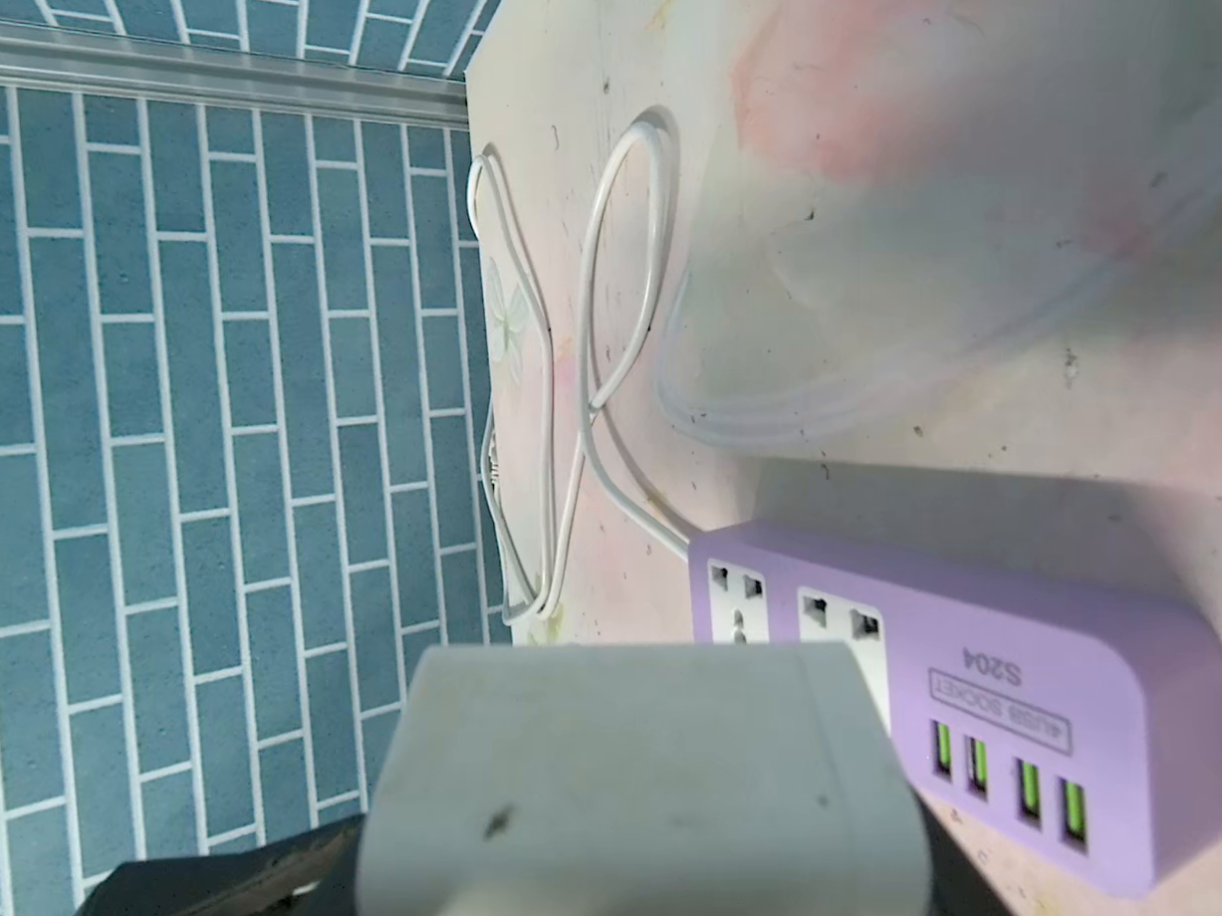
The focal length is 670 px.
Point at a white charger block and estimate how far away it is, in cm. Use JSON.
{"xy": [634, 804], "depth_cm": 7.2}
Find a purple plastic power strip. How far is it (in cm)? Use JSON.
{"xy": [1073, 676], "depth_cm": 13.7}
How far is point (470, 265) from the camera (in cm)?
67.0
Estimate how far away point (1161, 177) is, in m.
0.145
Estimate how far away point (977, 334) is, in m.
0.184
